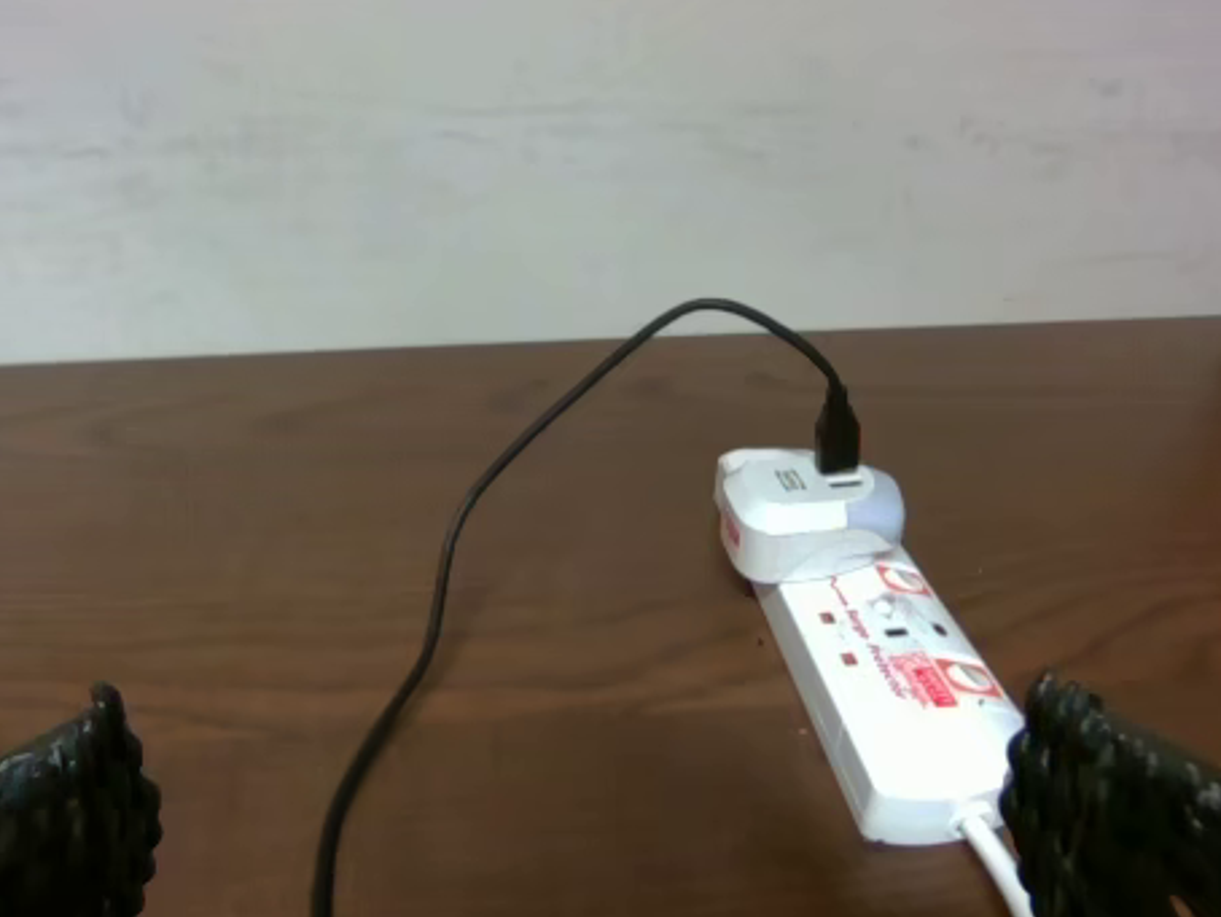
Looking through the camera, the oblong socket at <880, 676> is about 300 mm away.
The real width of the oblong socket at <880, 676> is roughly 66 mm.
